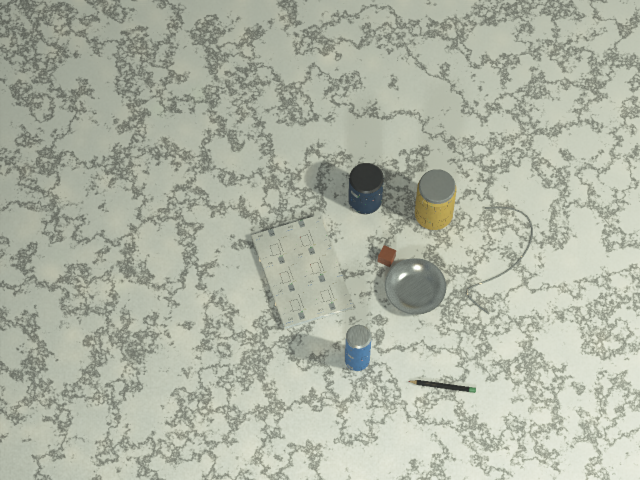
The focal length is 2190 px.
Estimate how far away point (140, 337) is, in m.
4.655
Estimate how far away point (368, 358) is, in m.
4.590
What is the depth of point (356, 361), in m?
4.573
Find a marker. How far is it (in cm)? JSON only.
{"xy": [444, 386], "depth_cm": 460.2}
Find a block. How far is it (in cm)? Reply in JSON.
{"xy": [386, 256], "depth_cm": 470.8}
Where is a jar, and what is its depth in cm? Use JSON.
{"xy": [435, 199], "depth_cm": 464.4}
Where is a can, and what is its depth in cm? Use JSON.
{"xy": [365, 188], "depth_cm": 468.8}
